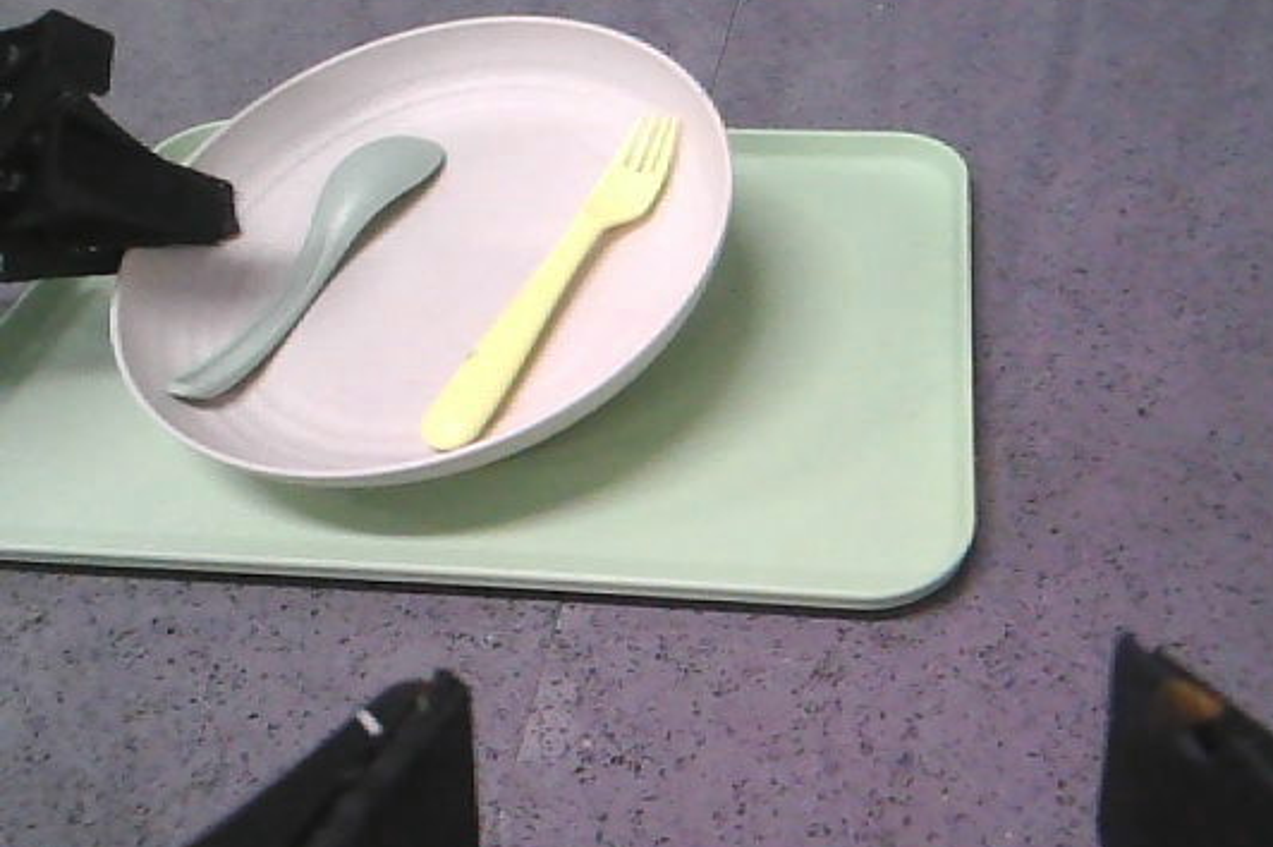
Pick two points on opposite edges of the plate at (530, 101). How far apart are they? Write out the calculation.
Real size ≈ 22.6 cm
Opposite edges: (117, 362), (726, 147)
Apparent size = √((726 - 117)² + (362 - 147)²) = 646 px
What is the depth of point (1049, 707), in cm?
33.6
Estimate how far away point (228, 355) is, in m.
0.445
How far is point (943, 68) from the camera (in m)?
0.609
